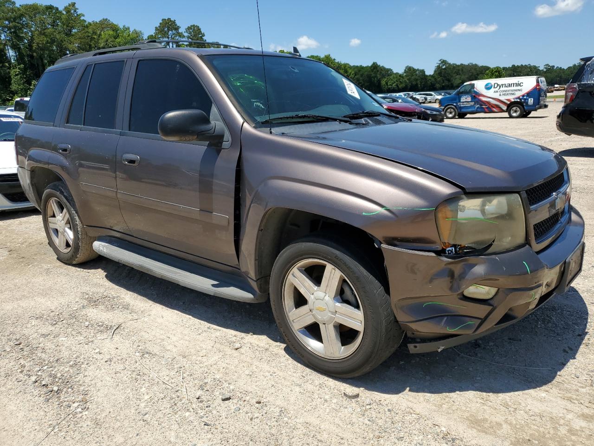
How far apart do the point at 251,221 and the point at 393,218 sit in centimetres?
93

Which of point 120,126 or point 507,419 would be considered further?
point 120,126

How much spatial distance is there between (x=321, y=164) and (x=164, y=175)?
4.17ft

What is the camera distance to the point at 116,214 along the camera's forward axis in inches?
153

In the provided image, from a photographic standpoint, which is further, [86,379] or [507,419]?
[86,379]

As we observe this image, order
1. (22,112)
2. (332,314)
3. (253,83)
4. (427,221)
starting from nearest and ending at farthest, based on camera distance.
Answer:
1. (427,221)
2. (332,314)
3. (253,83)
4. (22,112)

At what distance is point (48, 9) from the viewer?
240 ft

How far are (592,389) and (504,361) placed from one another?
0.45 meters

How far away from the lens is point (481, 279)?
221cm

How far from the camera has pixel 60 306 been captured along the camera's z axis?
12.7 ft

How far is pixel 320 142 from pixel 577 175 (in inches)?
272

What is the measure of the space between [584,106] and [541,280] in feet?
28.7

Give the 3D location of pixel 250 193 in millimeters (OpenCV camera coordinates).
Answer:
(-272, -174, 2842)

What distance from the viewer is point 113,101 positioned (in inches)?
152

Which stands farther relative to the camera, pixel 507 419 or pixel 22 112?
pixel 22 112

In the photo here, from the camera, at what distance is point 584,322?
324cm

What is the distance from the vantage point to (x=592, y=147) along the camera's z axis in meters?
11.1

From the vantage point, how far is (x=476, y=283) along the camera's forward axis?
223 centimetres

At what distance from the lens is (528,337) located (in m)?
3.09

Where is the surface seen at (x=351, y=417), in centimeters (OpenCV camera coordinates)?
(27, 97, 242)

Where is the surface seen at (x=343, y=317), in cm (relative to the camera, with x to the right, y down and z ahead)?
(25, 51, 259)

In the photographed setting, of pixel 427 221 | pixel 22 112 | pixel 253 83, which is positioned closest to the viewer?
pixel 427 221

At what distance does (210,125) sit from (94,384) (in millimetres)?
1665
